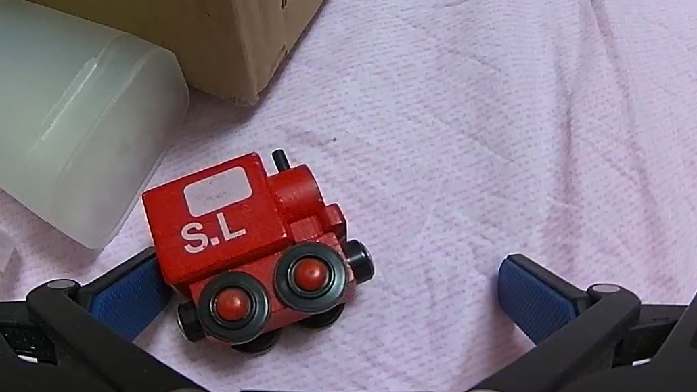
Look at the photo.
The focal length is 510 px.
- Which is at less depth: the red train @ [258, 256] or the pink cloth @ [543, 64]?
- The red train.
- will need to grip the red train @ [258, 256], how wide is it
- 4.8 cm.
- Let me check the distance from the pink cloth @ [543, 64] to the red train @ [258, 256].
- 13.5 cm.
